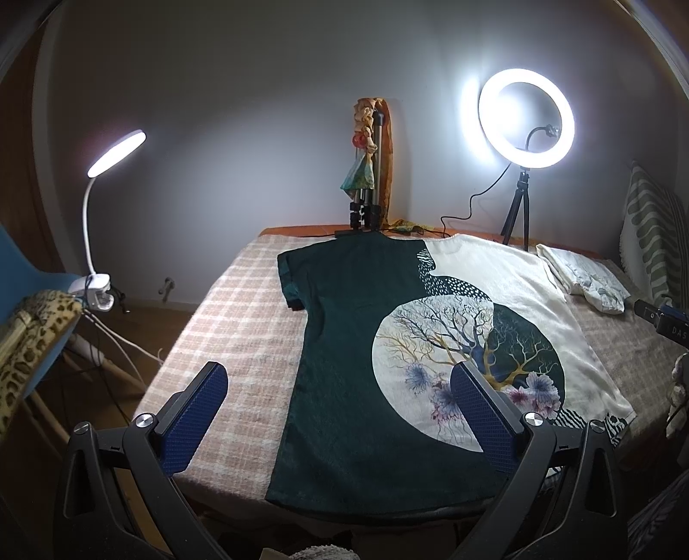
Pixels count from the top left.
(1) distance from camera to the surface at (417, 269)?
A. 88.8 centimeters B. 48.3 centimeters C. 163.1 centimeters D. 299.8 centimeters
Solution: B. 48.3 centimeters
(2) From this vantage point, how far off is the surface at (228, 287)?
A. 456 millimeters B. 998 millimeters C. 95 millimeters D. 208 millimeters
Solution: A. 456 millimeters
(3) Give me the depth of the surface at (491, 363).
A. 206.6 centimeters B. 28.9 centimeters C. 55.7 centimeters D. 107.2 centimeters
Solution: B. 28.9 centimeters
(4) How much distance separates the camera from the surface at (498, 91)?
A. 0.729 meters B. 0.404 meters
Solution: B. 0.404 meters
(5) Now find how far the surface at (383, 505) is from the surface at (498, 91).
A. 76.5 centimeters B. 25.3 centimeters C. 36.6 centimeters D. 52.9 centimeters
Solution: A. 76.5 centimeters
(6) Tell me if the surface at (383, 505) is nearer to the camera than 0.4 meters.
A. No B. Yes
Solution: B. Yes
